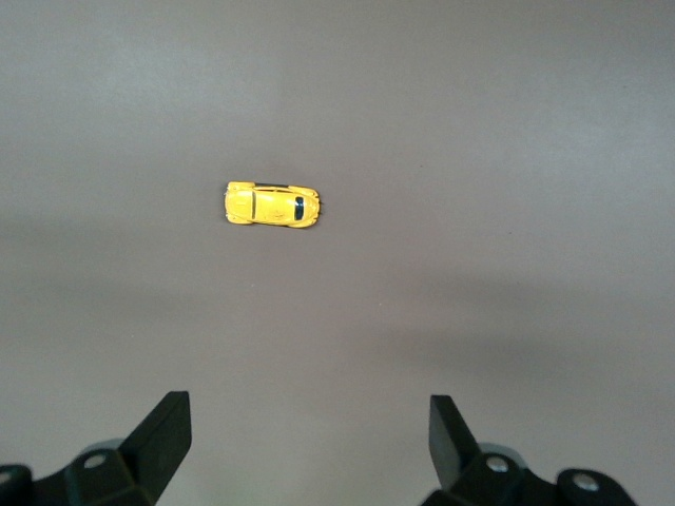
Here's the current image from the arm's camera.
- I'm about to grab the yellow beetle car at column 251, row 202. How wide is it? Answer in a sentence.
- A grasp on the yellow beetle car at column 251, row 202 requires a jaw opening of about 43mm.
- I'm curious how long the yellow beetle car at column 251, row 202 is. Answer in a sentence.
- Judging from the image, the yellow beetle car at column 251, row 202 is about 107mm long.
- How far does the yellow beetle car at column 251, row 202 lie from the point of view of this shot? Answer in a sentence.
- Looking through the camera, the yellow beetle car at column 251, row 202 is about 448mm away.
